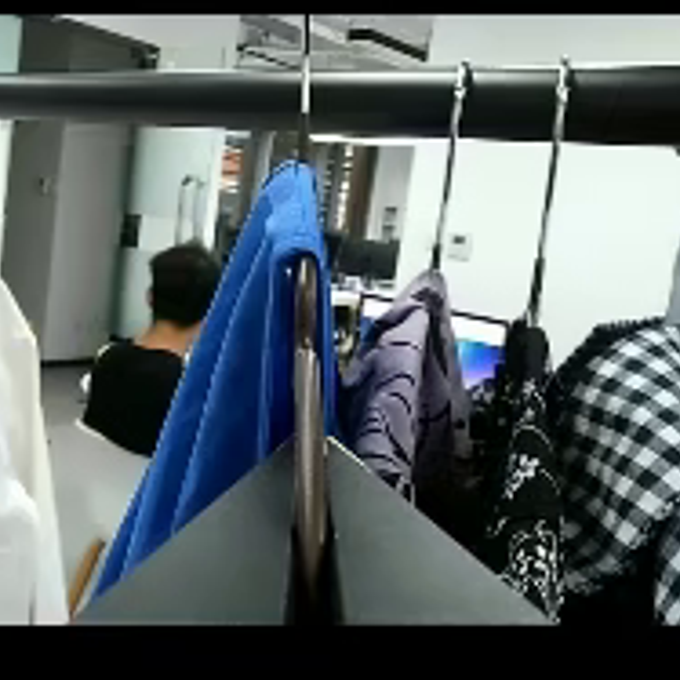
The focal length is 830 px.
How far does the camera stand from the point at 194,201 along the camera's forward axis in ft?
18.509

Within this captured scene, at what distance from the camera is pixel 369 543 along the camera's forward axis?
0.115 m

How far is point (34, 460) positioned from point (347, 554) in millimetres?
837

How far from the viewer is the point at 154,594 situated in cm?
10.9

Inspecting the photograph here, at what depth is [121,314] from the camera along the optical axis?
5.969 m

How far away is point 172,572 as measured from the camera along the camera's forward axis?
0.113 meters

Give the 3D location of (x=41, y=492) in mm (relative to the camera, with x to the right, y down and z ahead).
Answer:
(-322, 165, 883)

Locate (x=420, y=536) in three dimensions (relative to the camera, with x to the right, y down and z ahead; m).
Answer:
(0.011, 0.027, 0.115)

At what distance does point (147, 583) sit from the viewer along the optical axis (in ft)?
0.367

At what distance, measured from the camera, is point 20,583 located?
0.809 meters

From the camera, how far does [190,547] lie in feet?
0.393

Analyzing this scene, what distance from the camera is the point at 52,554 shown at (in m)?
0.888

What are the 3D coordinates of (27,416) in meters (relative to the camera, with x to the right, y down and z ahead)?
(-0.332, 0.081, 0.872)
